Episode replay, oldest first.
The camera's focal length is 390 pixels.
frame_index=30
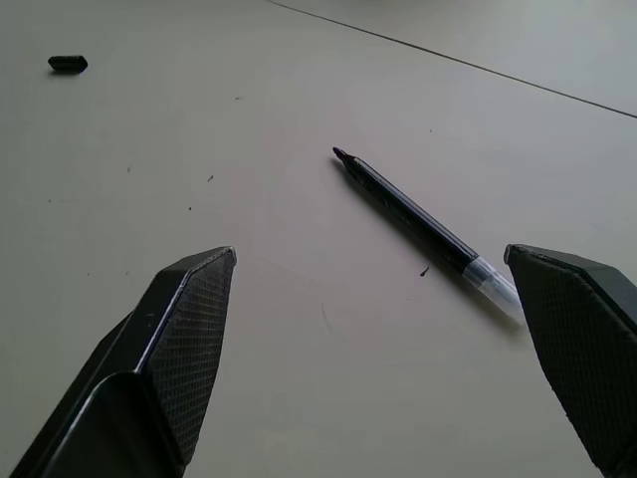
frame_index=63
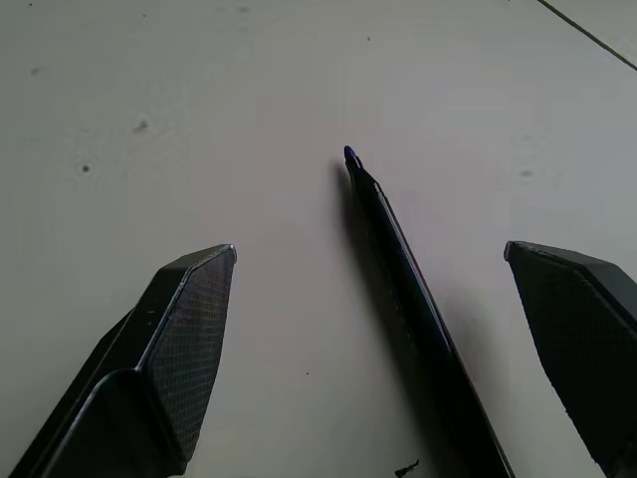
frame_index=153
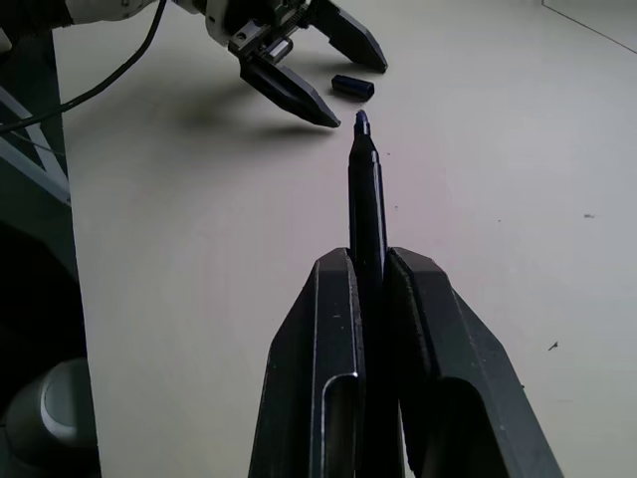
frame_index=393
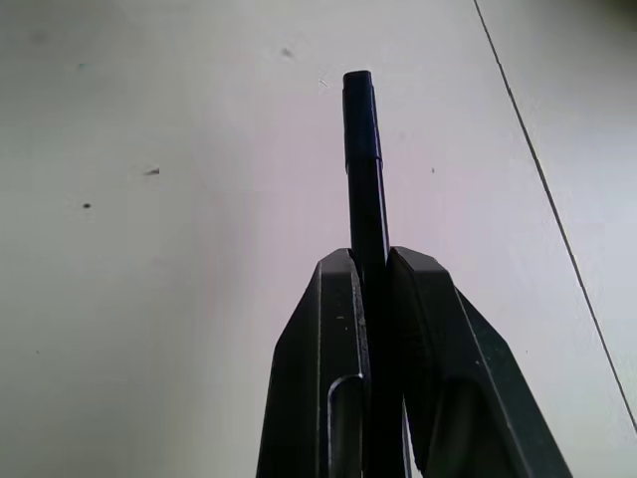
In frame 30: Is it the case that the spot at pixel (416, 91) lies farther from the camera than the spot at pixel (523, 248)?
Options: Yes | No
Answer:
Yes
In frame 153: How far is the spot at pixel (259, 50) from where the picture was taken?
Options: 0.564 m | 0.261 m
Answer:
0.261 m
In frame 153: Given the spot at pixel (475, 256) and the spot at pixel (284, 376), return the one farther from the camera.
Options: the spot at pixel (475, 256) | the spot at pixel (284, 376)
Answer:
the spot at pixel (475, 256)
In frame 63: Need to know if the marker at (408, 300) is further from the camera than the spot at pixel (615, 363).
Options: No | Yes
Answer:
Yes
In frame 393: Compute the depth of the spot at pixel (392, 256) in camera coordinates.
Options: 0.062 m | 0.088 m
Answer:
0.088 m
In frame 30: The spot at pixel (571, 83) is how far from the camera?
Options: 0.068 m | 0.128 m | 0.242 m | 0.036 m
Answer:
0.242 m
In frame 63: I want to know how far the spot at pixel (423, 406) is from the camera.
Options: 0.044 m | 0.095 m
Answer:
0.095 m
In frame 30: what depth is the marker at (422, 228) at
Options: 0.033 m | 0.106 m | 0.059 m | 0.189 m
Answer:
0.189 m
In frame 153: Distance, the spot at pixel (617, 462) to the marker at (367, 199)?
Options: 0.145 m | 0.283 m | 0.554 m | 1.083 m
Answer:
0.145 m
